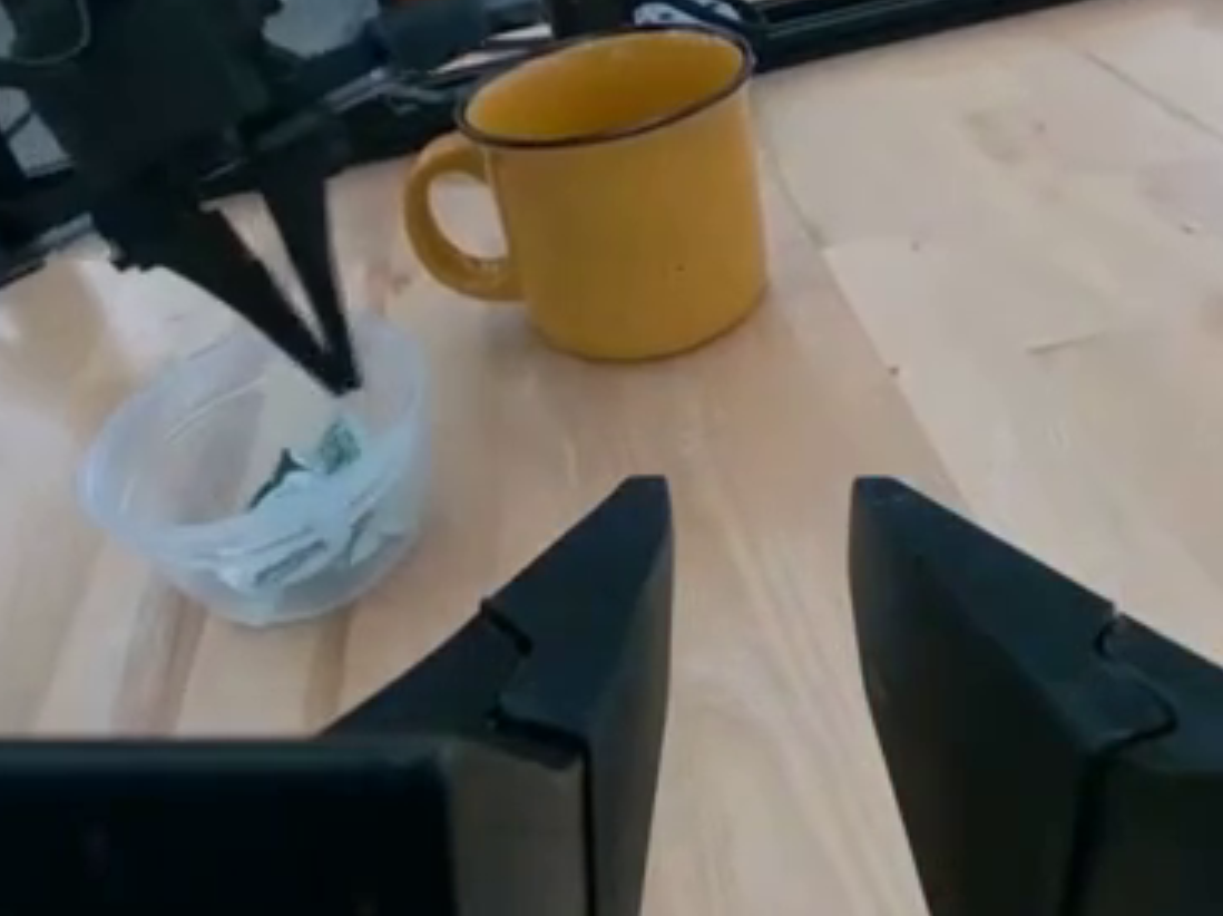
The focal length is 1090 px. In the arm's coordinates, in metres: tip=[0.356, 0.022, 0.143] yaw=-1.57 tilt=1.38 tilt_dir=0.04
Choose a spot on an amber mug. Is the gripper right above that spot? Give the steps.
Amber mug: pixel (619, 195)
Spot straight below the gripper: below the picture
Error right in the picture ≈ -0.036 m
Error up in the picture ≈ 0.252 m
Picture right, in the arm's axes = (cos(yaw), sin(yaw)) = (cos(-1.57), sin(-1.57)) = (0.001, -1.000)
Picture up, in the arm's axes = (-sin(yaw), cos(yaw)) = (1.000, 0.001)
Move = error right × picture right + error up × picture up = -0.036 × (0.001, -1.000) + 0.252 × (1.000, 0.001) = (0.252, 0.036) m
New position = tip + move = (0.356, 0.022) + (0.252, 0.036) = (0.608, 0.058) m
Distance to move = √(0.252² + 0.036²) = 0.255 m
Lined up (within 0.02 m)? 0.255 ≥ 0.02, so no
